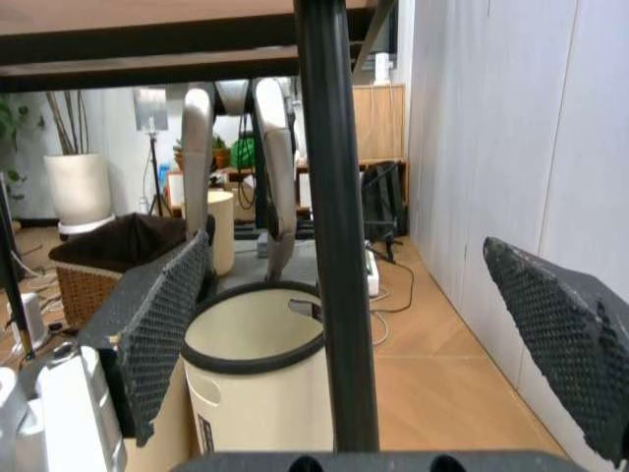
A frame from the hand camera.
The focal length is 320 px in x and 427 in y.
Operator: Which is at less depth: pixel (397, 46) or pixel (497, 173)?
Robot: When pixel (397, 46) and pixel (497, 173) are compared by distance to the camera, the closer is pixel (497, 173).
Operator: Out of pixel (146, 144) and pixel (484, 216), which is closer in?
Robot: In the comparison between pixel (146, 144) and pixel (484, 216), the closer to the camera is pixel (484, 216).
Operator: which one closer to camera, pixel (108, 169) or pixel (471, 208)?
Robot: Looking at pixel (108, 169) and pixel (471, 208), the camera sits closer to pixel (471, 208).
Operator: Compute the norm of the vector from pixel (484, 216) to pixel (471, 208). In centimeters, please.
Robot: The straight-line distance between pixel (484, 216) and pixel (471, 208) is 11 centimetres.
Operator: How far is pixel (146, 144) located from pixel (497, 173) (centimeters)?
Robot: Pixel (146, 144) and pixel (497, 173) are 261 centimetres apart.
Operator: Estimate the distance from the camera to pixel (474, 190). In centimeters, please.
Robot: From the lens, pixel (474, 190) is about 123 centimetres away.
Operator: Pixel (474, 190) to pixel (397, 46), how far (centimeters)?
Robot: The estimated distance from pixel (397, 46) to pixel (474, 190) is 136 centimetres.
